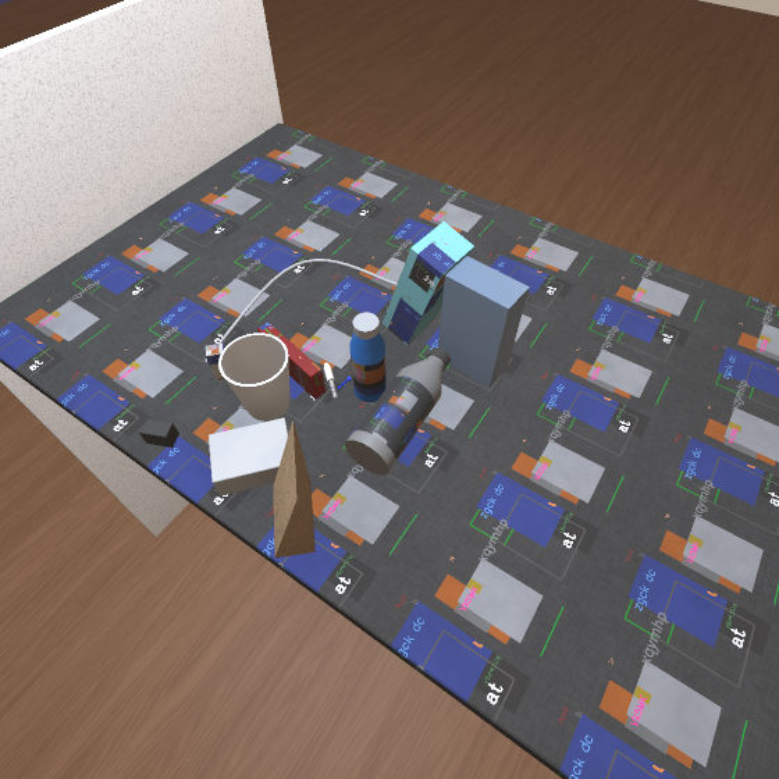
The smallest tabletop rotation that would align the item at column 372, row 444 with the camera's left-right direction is 58°.
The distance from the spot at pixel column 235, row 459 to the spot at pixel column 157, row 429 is 11.6 cm.
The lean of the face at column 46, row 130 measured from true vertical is 0°.
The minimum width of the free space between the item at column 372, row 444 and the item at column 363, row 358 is 1.1 cm.
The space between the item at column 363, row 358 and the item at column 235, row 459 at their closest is 10.0 cm.
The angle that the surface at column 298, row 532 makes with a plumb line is 0°.
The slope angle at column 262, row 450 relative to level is 0°.
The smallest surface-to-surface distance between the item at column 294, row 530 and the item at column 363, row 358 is 13.0 cm.
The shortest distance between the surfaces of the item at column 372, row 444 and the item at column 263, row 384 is 10.1 cm.
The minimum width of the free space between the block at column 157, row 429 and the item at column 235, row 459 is 5.4 cm.
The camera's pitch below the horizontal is 54°.
